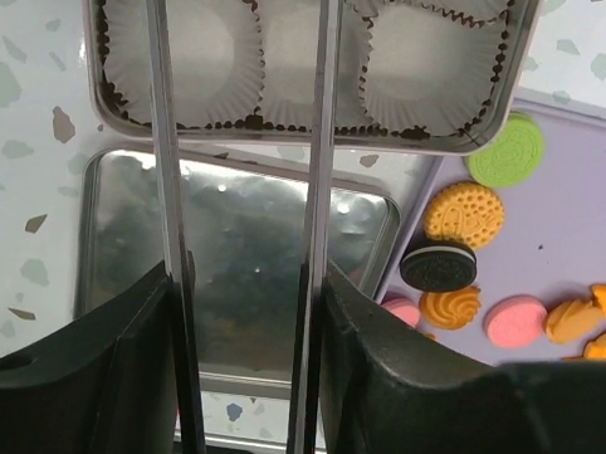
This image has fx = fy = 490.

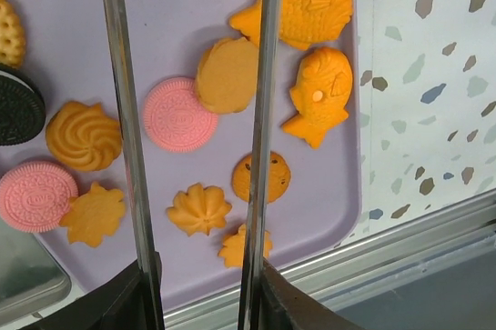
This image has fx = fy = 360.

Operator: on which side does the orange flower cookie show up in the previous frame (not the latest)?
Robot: Right.
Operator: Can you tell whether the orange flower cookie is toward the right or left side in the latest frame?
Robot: Left.
